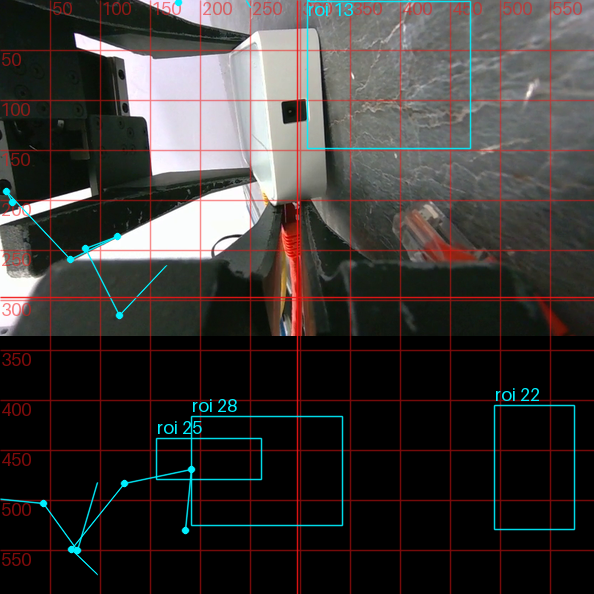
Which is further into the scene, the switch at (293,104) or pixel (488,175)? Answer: The switch at (293,104).
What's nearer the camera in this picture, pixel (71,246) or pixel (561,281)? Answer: Pixel (561,281).
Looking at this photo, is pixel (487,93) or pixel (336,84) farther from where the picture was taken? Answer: Pixel (336,84).
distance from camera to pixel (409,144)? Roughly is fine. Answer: 77 millimetres.
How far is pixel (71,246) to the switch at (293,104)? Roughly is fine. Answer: 105 millimetres.
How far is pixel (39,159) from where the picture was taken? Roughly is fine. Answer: 138 millimetres.
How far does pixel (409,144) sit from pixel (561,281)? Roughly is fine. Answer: 40 millimetres.
